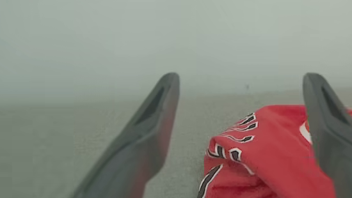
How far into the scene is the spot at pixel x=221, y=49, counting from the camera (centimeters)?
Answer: 57.5 cm from the camera.
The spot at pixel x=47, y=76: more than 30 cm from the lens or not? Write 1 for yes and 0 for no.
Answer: 1
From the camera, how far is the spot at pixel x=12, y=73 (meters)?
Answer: It's about 0.549 m away.
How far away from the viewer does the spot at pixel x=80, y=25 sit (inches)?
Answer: The camera is 20.3 in from the spot at pixel x=80, y=25.
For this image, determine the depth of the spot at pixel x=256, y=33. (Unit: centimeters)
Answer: I'd say 56.4 cm.
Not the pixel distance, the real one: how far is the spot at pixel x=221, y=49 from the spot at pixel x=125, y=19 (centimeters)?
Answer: 18.0 cm or so.
